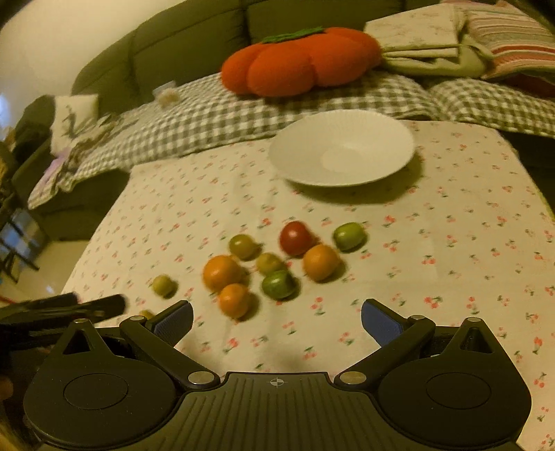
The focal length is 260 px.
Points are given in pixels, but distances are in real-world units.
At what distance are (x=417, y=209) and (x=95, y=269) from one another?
50.9 centimetres

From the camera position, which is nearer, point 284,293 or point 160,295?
point 284,293

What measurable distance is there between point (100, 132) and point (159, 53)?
431 mm

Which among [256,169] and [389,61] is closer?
[256,169]

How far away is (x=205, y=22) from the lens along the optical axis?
0.723 meters

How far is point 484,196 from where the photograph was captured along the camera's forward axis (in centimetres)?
25.9

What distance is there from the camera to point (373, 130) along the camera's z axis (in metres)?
0.368

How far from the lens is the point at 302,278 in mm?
266

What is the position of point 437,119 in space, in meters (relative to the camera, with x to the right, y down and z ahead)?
(0.285, -0.217, 0.364)

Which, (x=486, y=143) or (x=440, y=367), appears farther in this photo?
(x=486, y=143)

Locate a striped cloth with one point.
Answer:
[513,37]

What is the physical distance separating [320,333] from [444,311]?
120 millimetres

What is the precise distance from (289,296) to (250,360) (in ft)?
0.244

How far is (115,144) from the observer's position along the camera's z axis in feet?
2.055

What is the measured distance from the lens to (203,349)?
0.784 ft

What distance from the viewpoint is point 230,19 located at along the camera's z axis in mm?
708

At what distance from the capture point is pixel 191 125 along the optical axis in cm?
50.8

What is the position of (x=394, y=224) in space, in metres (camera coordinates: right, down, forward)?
(0.133, -0.018, 0.276)
